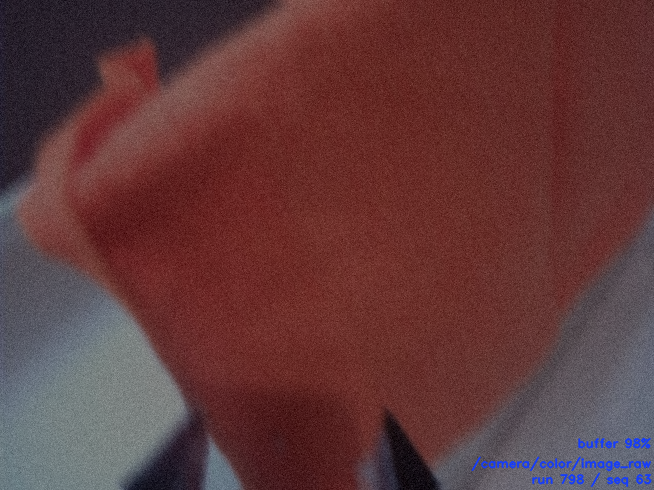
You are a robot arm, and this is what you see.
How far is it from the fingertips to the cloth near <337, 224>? 0.044 m.
